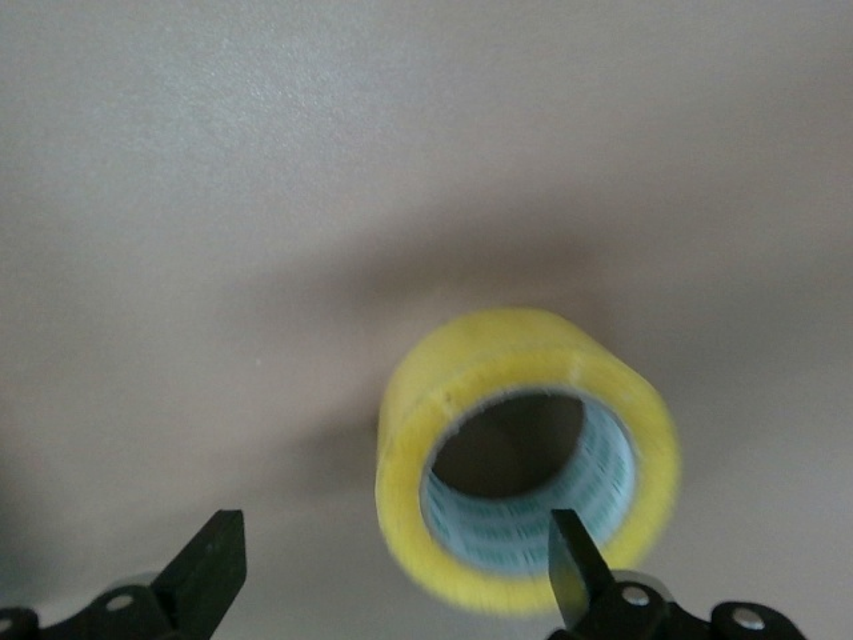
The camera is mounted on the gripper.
### how do i move the hand so it points straight at the tape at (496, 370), left/right and up/down
(in inches) Answer in a sentence.
Move the gripper 1.2 inches to the right and 2.0 inches up.

### Estimate the distance between the camera and the tape. (in inches) Answer in a sentence.
I'd say 6.1 inches.

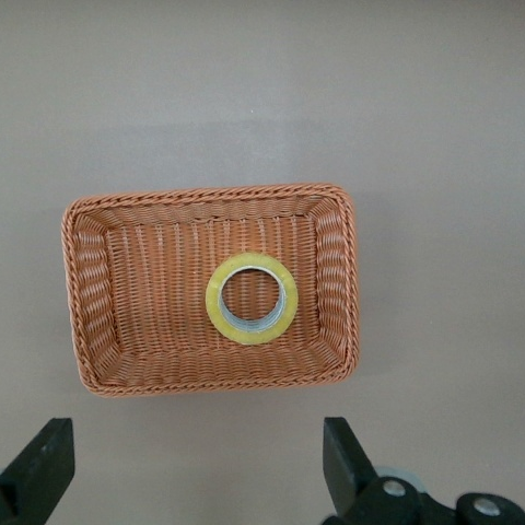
### how do i move the hand so it points straight at the basket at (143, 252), left/right and up/down
(in inches) Answer in a sentence.
Move the gripper 3.8 inches to the left and 1.9 inches up.

### Estimate the distance between the camera and the tape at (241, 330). (in inches) Answer in a sentence.
I'd say 20.0 inches.

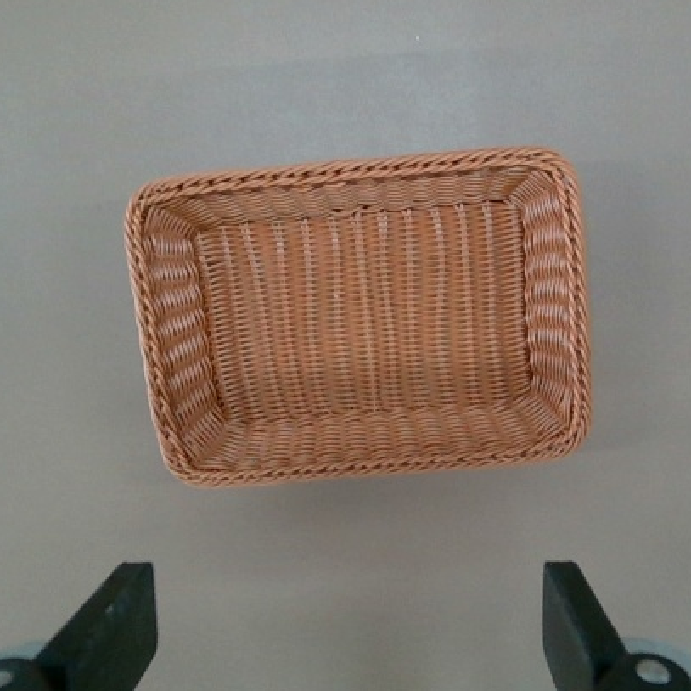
### how do i move the hand so it points straight at the basket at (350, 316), left/right and up/down
(in inches) Answer in a sentence.
Move the gripper 1.0 inches to the left and 1.5 inches up.

### Estimate the distance between the camera and the basket. (in inches) Answer in a sentence.
I'd say 21.9 inches.

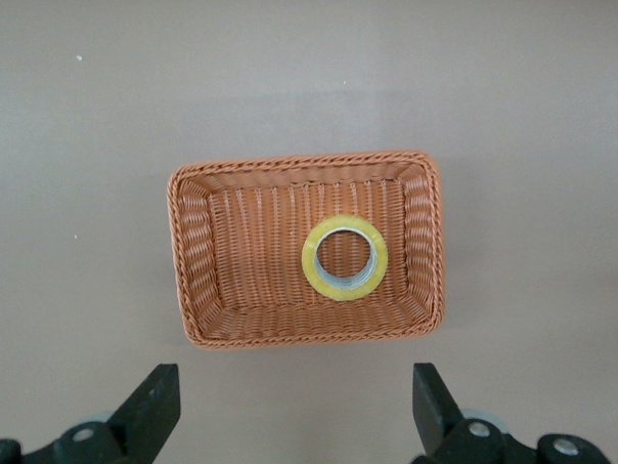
### how do i move the hand so it points straight at the basket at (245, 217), left/right and up/down
(in inches) Answer in a sentence.
Move the gripper 3.8 inches to the left and 1.4 inches up.

### Estimate the distance between the camera and the tape. (in inches) Answer in a sentence.
I'd say 20.2 inches.

